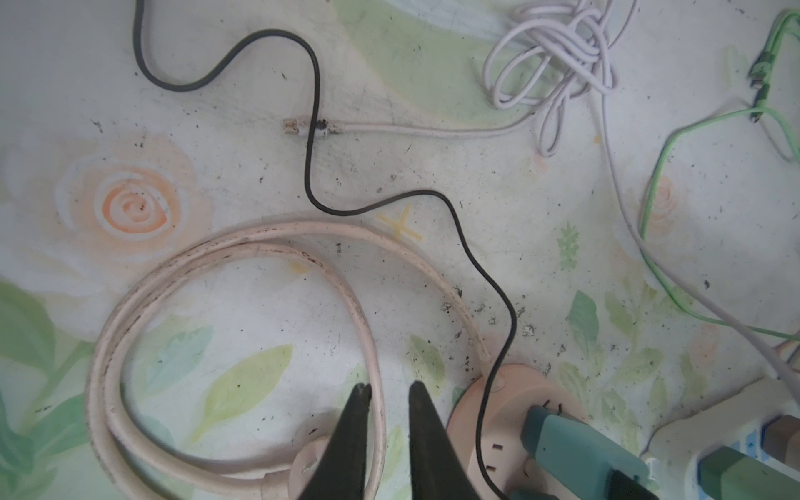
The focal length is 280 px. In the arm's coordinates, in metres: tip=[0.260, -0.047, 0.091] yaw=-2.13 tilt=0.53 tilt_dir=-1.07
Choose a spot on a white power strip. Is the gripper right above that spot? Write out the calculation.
White power strip: pixel (701, 424)
Where the gripper would land: (351, 329)
Offset right in the image ≈ 0.320 m
Offset up in the image ≈ -0.109 m
Image right, in the arm's axes = (cos(yaw), sin(yaw)) = (cos(-2.13), sin(-2.13)) = (-0.531, -0.848)
Image up, in the arm's axes = (-sin(yaw), cos(yaw)) = (0.848, -0.531)
Move = offset right × image right + offset up × image up = 0.320 × (-0.531, -0.848) + (-0.109) × (0.848, -0.531) = (-0.262, -0.213) m
New position = tip + move = (0.260, -0.047) + (-0.262, -0.213) = (-0.002, -0.260) m
Distance to move = √((-0.262)² + (-0.213)²) = 0.338 m
Lined up (within 0.02 m)? 0.338 ≥ 0.02, so no
